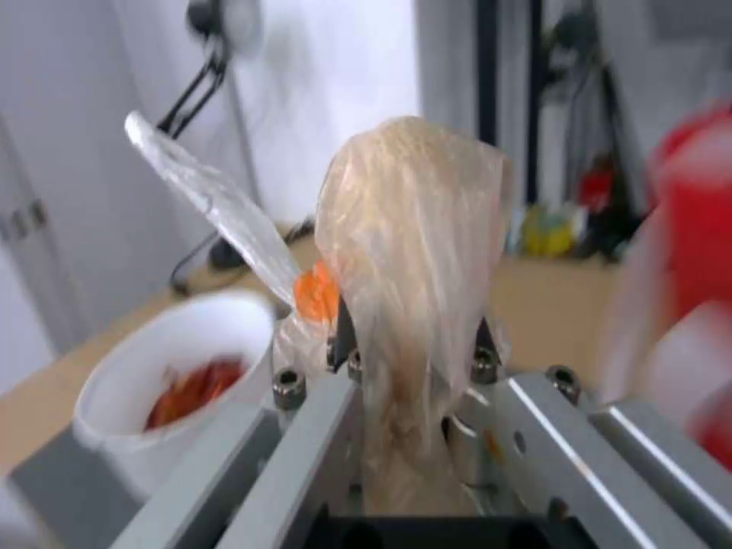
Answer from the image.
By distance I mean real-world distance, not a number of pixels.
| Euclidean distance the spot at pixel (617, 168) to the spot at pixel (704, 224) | 271.1 centimetres. |
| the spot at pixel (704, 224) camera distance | 13.1 centimetres. |
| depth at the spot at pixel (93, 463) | 49.9 centimetres. |
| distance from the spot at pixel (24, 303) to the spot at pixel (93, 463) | 57.3 centimetres. |
